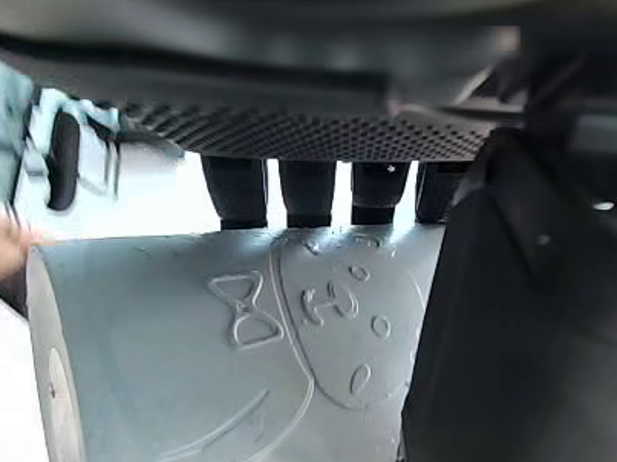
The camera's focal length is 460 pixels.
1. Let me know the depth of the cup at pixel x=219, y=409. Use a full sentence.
The image puts the cup at pixel x=219, y=409 at a depth of 3.2in.
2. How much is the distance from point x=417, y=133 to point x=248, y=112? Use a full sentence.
Measured in 3D, the distance from point x=417, y=133 to point x=248, y=112 is 1.0in.
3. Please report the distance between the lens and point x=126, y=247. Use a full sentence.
The estimated depth of point x=126, y=247 from the camera is 3.8in.
